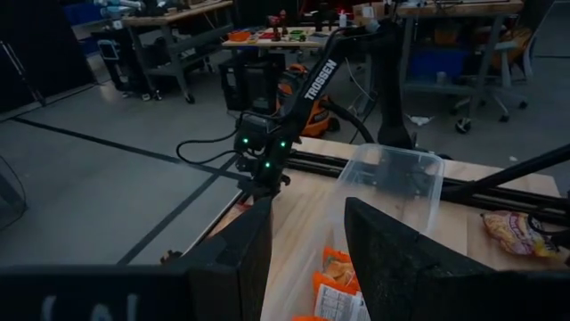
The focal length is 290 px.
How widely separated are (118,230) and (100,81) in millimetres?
4008

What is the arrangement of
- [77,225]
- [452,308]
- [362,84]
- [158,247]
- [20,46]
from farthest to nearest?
[20,46]
[362,84]
[77,225]
[158,247]
[452,308]

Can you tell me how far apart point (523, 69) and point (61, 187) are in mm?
4358

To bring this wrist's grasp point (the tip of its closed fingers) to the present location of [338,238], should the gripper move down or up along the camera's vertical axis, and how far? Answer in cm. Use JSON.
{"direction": "down", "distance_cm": 11.5}

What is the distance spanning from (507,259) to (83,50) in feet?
18.77

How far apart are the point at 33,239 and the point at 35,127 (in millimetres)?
2396

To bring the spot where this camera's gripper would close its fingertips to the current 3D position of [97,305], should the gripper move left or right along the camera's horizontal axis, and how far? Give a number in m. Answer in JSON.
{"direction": "left", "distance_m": 0.034}

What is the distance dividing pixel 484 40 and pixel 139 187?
320.1 centimetres

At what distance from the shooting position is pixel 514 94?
283.5cm

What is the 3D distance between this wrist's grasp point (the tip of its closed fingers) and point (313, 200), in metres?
0.67

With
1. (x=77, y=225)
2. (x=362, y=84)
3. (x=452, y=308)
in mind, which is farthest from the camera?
(x=362, y=84)

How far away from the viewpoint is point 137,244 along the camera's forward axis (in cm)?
188.0

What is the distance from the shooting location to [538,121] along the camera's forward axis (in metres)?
2.54

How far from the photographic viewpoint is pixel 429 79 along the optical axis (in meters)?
2.67

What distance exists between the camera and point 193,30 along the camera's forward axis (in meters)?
3.87

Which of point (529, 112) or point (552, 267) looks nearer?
point (552, 267)

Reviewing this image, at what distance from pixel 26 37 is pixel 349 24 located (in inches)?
169.12

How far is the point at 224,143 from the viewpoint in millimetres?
2859

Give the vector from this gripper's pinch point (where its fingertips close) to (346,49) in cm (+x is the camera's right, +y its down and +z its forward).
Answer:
(10.8, -24.2, 45.6)

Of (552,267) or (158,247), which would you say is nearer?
(552,267)

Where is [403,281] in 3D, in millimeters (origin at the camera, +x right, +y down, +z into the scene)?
(26, 27, 65)

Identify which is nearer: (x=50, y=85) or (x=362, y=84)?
(x=362, y=84)

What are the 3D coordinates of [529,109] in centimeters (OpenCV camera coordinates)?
(232.2, -51.3, 272.6)

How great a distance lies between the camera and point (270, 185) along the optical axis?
0.68 metres

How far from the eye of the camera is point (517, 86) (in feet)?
10.37

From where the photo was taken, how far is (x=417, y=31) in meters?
2.53

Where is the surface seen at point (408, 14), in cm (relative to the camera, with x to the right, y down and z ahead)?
(94.6, -115.2, 222.2)
